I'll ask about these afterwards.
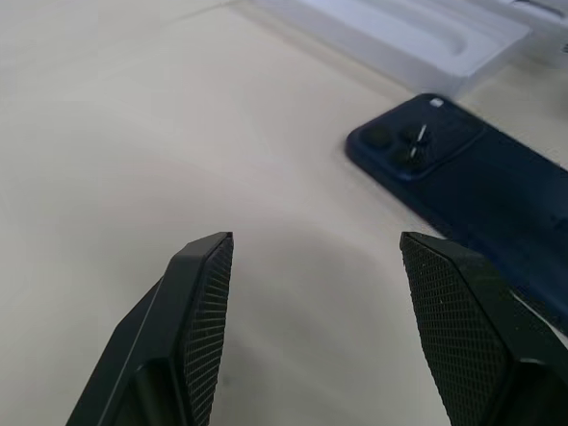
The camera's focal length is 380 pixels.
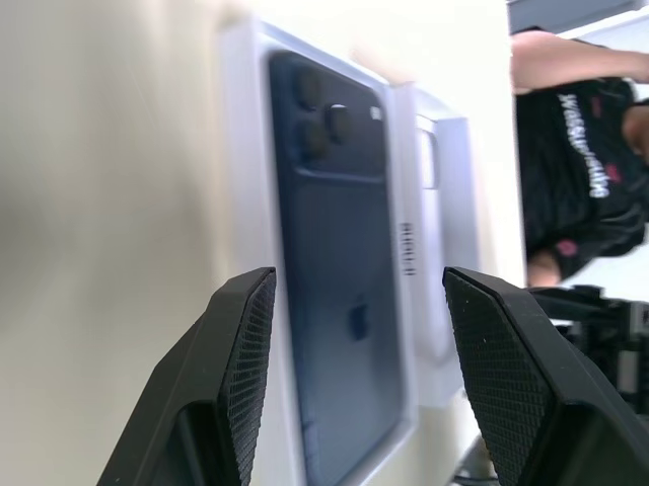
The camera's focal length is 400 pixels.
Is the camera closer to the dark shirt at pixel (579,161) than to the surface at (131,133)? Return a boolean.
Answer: false
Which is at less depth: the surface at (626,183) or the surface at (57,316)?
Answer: surface at (57,316)
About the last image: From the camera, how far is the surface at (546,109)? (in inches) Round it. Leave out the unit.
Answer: 35
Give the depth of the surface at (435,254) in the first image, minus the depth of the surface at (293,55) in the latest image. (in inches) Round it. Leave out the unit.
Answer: -2
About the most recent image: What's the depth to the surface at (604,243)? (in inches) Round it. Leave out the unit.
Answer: 36
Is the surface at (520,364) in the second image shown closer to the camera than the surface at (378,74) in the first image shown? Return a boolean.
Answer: true
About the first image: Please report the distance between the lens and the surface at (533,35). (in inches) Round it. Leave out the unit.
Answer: 11
